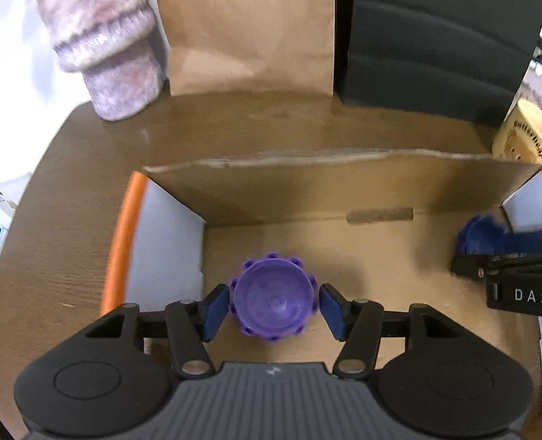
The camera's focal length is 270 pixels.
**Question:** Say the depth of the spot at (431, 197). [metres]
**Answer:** 0.181m.

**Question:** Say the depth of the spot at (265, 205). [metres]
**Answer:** 0.185m.

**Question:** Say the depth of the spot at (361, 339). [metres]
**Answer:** 0.072m.

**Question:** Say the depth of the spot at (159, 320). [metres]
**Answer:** 0.091m.

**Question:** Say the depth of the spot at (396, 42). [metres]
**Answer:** 0.205m.

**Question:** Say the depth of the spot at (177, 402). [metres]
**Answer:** 0.044m.

